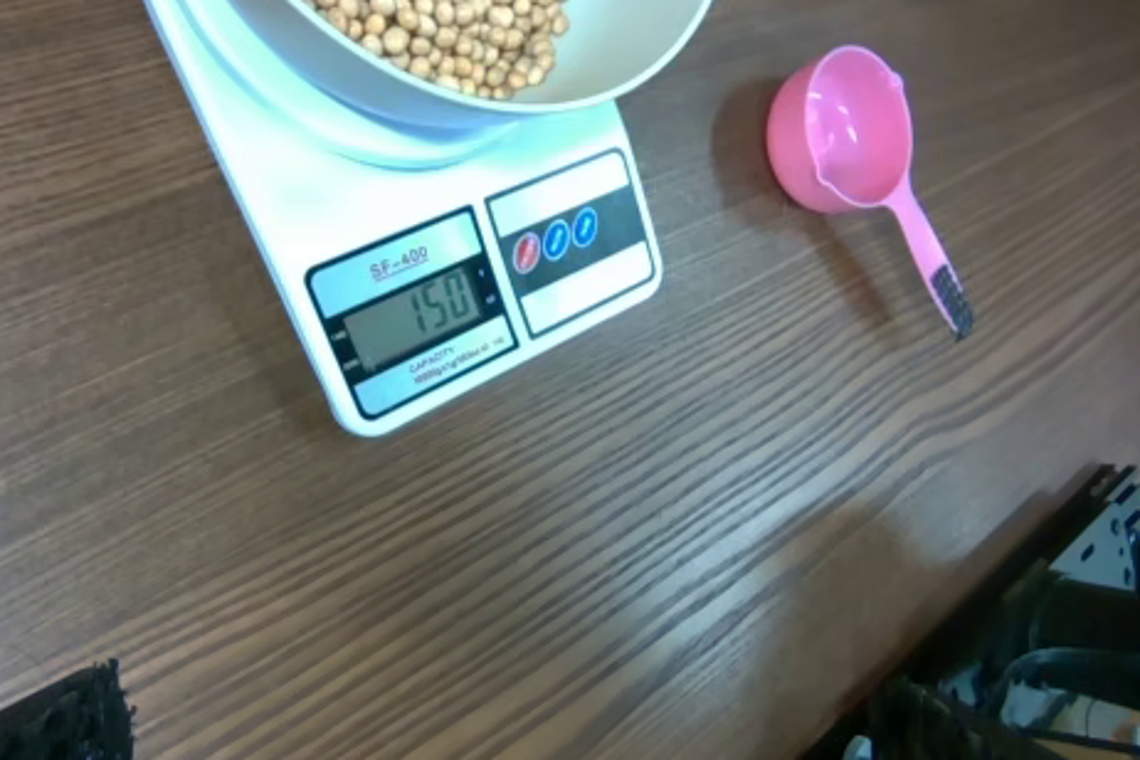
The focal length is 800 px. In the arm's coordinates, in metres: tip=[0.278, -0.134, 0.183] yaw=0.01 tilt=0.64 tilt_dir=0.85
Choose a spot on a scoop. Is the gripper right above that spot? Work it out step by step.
Scoop: at (840, 132)
Going straight down, the gripper lands at: (256, 532)
Error right in the picture ≈ 0.271 m
Error up in the picture ≈ 0.184 m
Picture right, in the arm's axes = (cos(yaw), sin(yaw)) = (cos(0.01), sin(0.01)) = (1.000, 0.010)
Picture up, in the arm's axes = (-sin(yaw), cos(yaw)) = (-0.010, 1.000)
Move = error right × picture right + error up × picture up = 0.271 × (1.000, 0.010) + 0.184 × (-0.010, 1.000) = (0.269, 0.187) m
New position = tip + move = (0.278, -0.134) + (0.269, 0.187) = (0.547, 0.053) m
Length of the move = √(0.269² + 0.187²) = 0.328 m
Lined up (within 0.02 m)? 0.328 ≥ 0.02, so no
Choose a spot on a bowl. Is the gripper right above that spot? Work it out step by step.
Bowl: at (635, 23)
Going straight down, the gripper lands at: (256, 532)
Error right in the picture ≈ 0.098 m
Error up in the picture ≈ 0.161 m
Picture right, in the arm's axes = (cos(yaw), sin(yaw)) = (cos(0.01), sin(0.01)) = (1.000, 0.010)
Picture up, in the arm's axes = (-sin(yaw), cos(yaw)) = (-0.010, 1.000)
Move = error right × picture right + error up × picture up = 0.098 × (1.000, 0.010) + 0.161 × (-0.010, 1.000) = (0.096, 0.162) m
New position = tip + move = (0.278, -0.134) + (0.096, 0.162) = (0.374, 0.028) m
Length of the move = √(0.096² + 0.162²) = 0.188 m
Lined up (within 0.02 m)? 0.188 ≥ 0.02, so no
